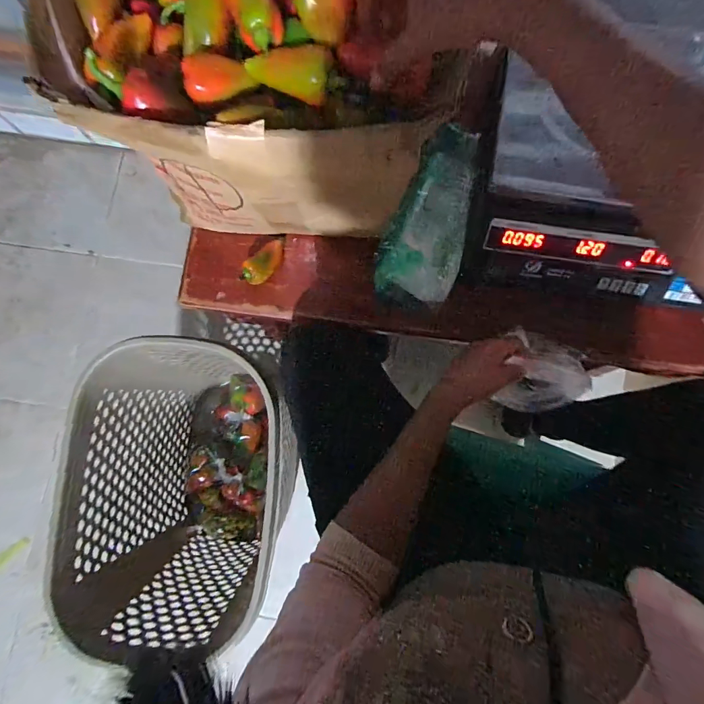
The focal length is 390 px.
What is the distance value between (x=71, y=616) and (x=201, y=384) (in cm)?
44.2

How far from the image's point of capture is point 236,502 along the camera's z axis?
34.18 inches

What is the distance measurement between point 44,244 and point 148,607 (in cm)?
88.8

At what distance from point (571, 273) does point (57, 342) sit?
1268 mm

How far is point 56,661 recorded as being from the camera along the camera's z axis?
0.58 m

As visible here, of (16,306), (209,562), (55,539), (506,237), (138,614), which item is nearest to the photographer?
(506,237)

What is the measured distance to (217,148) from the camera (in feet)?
1.06

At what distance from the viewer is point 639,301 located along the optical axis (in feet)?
1.64

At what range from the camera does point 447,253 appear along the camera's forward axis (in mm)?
538

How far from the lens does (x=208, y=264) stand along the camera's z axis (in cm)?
57.1

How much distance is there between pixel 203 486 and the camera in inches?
33.78

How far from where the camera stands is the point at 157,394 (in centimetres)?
75.5

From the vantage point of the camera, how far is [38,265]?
3.299 ft

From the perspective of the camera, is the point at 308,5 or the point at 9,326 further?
the point at 9,326

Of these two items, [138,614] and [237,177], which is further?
[138,614]

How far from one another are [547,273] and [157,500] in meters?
0.82

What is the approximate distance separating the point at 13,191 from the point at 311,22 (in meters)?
1.01

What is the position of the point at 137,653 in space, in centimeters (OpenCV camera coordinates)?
(-30.6, 42.9, 55.8)

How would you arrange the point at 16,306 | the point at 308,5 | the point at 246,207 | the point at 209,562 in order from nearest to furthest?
the point at 308,5
the point at 246,207
the point at 209,562
the point at 16,306

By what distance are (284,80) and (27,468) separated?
124.8 cm

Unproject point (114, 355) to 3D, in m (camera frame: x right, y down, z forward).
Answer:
(-0.357, 0.005, 0.588)

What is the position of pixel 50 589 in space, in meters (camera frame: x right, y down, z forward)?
(-0.427, 0.337, 0.556)
